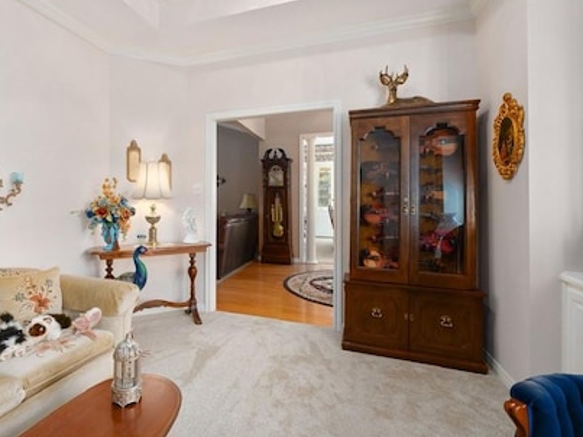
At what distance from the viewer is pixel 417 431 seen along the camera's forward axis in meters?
2.04

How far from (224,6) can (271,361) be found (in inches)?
117

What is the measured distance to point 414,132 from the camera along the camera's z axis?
9.41 ft

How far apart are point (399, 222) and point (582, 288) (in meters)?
1.11

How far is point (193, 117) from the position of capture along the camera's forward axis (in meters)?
3.65

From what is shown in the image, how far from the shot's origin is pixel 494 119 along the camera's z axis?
8.92 feet

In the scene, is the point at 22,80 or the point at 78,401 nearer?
the point at 78,401

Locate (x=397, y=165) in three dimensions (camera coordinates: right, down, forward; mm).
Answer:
(810, -452, 2962)

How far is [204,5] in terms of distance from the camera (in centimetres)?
274

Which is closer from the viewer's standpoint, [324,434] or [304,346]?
[324,434]

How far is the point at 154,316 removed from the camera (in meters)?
3.43

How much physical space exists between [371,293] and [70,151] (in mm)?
2929

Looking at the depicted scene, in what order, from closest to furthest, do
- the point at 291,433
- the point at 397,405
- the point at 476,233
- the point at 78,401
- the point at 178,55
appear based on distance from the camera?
the point at 78,401
the point at 291,433
the point at 397,405
the point at 476,233
the point at 178,55

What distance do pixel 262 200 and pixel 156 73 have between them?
3.51 m

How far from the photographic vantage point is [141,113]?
11.0 feet

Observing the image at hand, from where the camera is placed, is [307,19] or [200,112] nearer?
[307,19]

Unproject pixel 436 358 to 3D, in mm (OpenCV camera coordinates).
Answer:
(1021, 1037, 2843)

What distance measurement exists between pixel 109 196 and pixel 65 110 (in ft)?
2.82

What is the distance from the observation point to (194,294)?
349 cm

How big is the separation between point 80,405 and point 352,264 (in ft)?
7.30

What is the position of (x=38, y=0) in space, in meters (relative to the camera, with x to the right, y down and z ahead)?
(-2.01, -1.73, 2.18)

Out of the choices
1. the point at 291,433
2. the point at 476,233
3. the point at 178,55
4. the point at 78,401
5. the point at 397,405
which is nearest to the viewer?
the point at 78,401

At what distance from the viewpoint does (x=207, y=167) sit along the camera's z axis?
3637 millimetres
